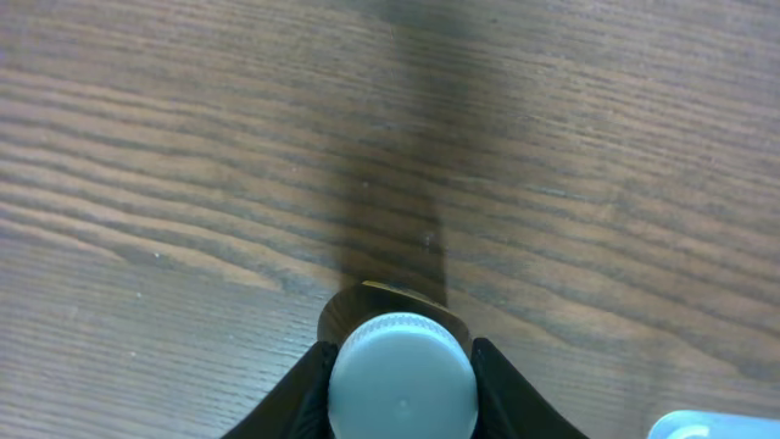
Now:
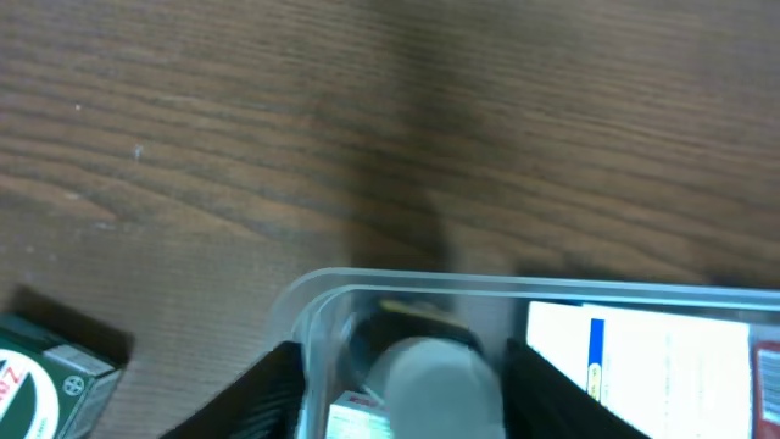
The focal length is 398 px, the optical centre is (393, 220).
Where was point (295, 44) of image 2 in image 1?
[594, 122]
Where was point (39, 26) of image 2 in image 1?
[324, 94]
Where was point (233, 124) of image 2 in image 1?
[529, 212]
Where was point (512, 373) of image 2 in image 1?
on the gripper
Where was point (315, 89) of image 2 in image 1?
[616, 175]
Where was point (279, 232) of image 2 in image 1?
[581, 338]
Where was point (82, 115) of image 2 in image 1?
[368, 194]
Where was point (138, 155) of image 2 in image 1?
[428, 243]
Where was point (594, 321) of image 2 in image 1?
out of view
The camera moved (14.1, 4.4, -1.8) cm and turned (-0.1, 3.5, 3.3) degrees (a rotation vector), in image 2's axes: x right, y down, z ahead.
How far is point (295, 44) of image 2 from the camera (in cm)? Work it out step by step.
Match in image 1: (594, 122)
Lens distortion: small
Without the rotation = (594, 122) rotated by (0.1, -3.5, -3.3) degrees = (559, 114)
Parallax in x = 559 - 295 = 264 px
Pixels from centre = 559 - 393 = 166 px
Depth = (focal length · move right - pixels from centre · move ahead) / parallax = (398 · 14.1 - 166 · (-1.8)) / 264 = (5611.8 - (-298.8)) / 264 = 5910.6 / 264 = 22.4 cm
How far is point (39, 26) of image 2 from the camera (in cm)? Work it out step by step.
Match in image 1: (324, 94)
Lens distortion: small
Without the rotation = (324, 94) rotated by (0.1, -3.5, -3.3) degrees = (291, 97)
Parallax in x = 291 - 39 = 252 px
Pixels from centre = 291 - 393 = -102 px
Depth = (focal length · move right - pixels from centre · move ahead) / parallax = (398 · 14.1 - (-102) · (-1.8)) / 252 = (5611.8 - 183.6) / 252 = 5428.2 / 252 = 21.5 cm
